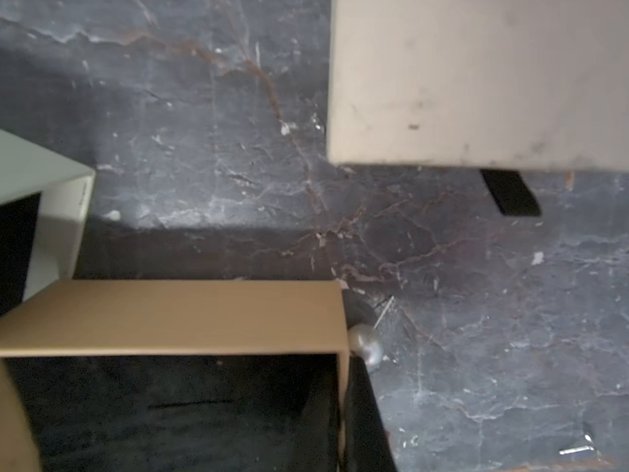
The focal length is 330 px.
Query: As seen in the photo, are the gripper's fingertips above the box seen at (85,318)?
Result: no
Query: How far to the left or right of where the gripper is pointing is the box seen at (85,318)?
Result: left: 0.065 m
